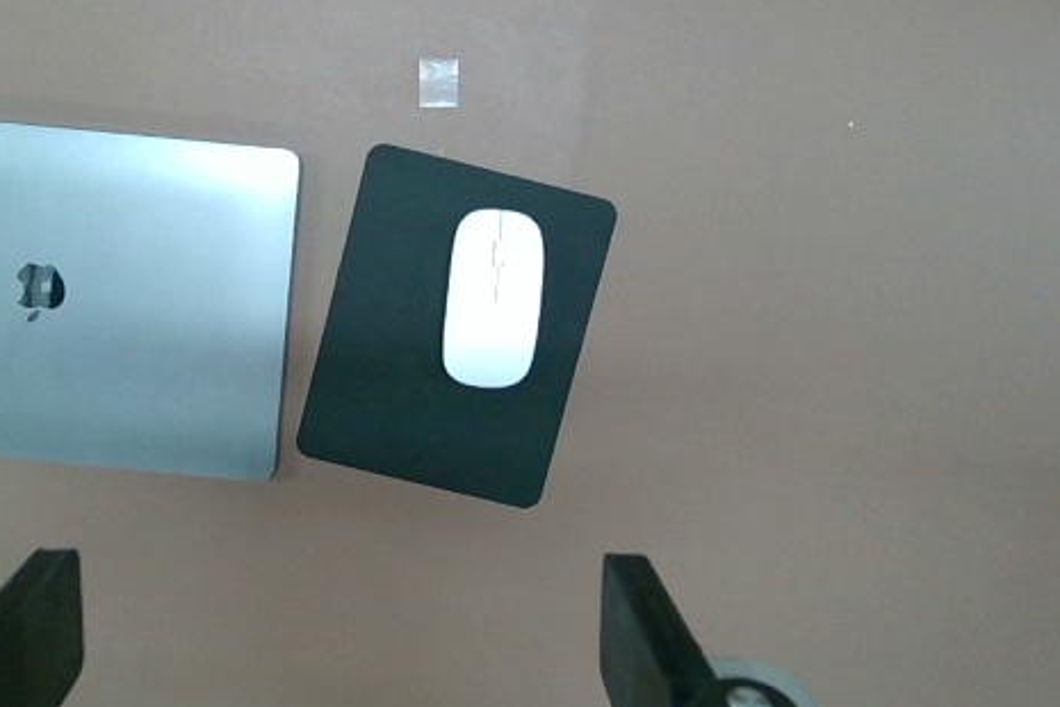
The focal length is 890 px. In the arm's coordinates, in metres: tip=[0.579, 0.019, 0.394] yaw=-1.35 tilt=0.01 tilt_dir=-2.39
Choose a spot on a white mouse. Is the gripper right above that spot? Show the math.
White mouse: at (495, 274)
Spot straight below the gripper: (380, 277)
Error right in the image: about 0.073 m
Error up in the image: about 0.001 m
Image right, in the arm's axes = (cos(yaw), sin(yaw)) = (cos(-1.35), sin(-1.35)) = (0.219, -0.976)
Image up, in the arm's axes = (-sin(yaw), cos(yaw)) = (0.976, 0.219)
Move = error right * image right + error up * image up = 0.073 * (0.219, -0.976) + 0.001 * (0.976, 0.219) = (0.017, -0.071) m
Goal = tip + move = (0.579, 0.019) + (0.017, -0.071) = (0.596, -0.052) m
Distance to move = sqrt(0.017^2 + (-0.071)^2) = 0.073 m
Lined up (within 0.02 m)? 0.073 >= 0.02, so no
